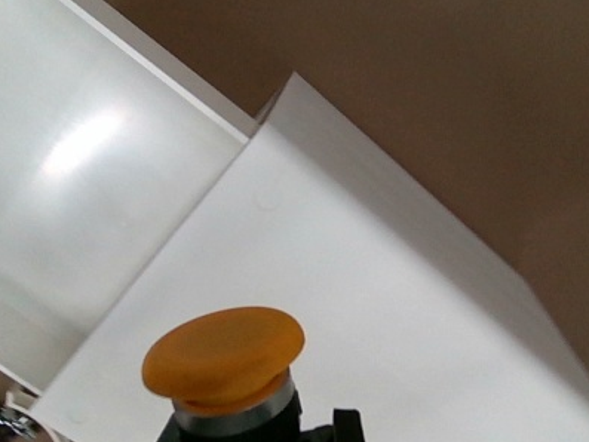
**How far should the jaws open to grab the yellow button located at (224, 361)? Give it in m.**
0.038

